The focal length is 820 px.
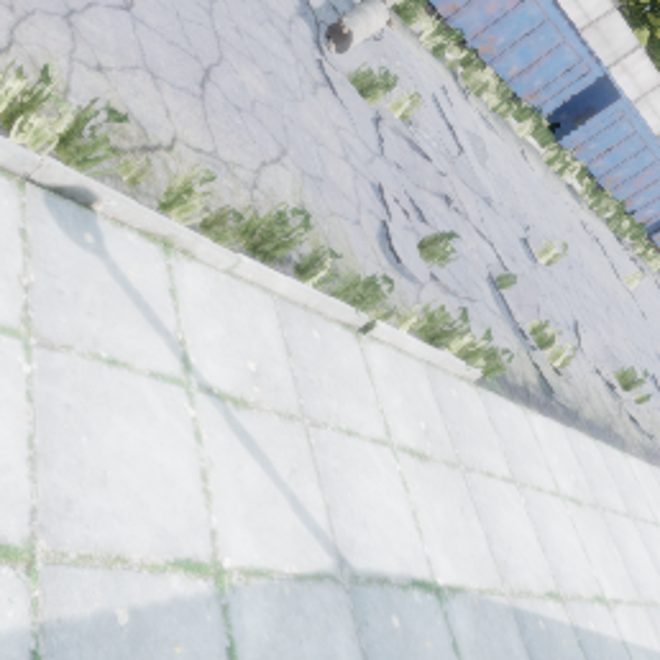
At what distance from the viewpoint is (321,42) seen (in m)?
9.81

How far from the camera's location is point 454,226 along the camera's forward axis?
1037cm

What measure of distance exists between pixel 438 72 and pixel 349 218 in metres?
8.57

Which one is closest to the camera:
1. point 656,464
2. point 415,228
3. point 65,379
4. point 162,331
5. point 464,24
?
point 65,379

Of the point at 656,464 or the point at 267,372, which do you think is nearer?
the point at 267,372

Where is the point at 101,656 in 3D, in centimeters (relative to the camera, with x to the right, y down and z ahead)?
(-87, 123, 340)

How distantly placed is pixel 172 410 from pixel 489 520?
3330 mm

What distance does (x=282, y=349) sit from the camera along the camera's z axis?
5575mm

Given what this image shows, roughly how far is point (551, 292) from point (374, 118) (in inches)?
174

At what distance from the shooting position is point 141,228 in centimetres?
493

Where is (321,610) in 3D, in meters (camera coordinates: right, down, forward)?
(-0.04, 1.44, 4.57)

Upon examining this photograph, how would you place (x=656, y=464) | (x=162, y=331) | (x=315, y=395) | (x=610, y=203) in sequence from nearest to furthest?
(x=162, y=331) → (x=315, y=395) → (x=656, y=464) → (x=610, y=203)

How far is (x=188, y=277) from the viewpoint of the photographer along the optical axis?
511cm

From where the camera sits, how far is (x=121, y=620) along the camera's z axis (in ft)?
11.6

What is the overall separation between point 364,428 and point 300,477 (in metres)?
1.00

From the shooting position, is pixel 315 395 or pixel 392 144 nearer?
pixel 315 395

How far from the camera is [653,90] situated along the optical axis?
32.3m

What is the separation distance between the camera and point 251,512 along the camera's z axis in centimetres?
451

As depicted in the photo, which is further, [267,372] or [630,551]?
[630,551]

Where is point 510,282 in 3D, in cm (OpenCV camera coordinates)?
(233, -66, 1042)

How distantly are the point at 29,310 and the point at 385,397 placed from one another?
312 centimetres

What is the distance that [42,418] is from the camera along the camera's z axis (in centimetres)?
371

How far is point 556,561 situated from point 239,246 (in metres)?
4.01
